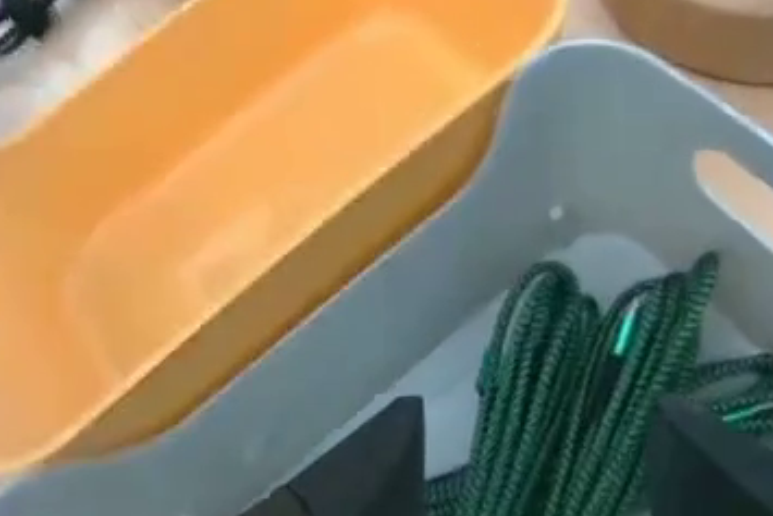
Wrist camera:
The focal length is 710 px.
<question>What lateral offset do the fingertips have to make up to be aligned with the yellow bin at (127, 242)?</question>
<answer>Left: 146 millimeters</answer>
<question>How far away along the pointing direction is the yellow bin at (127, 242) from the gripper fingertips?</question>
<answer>Approx. 167 millimeters</answer>
